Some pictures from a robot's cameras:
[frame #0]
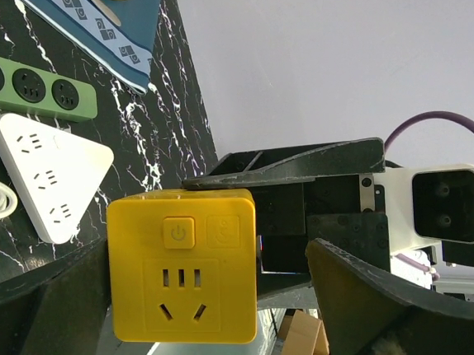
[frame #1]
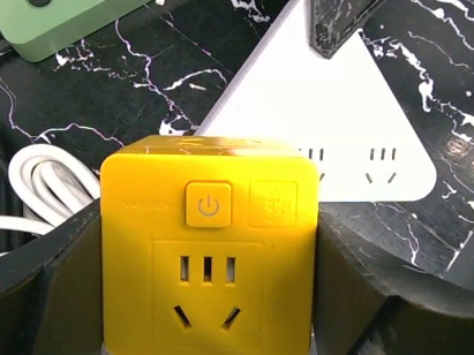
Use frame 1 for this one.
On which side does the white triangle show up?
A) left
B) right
B
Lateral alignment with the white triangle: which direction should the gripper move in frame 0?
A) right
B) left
B
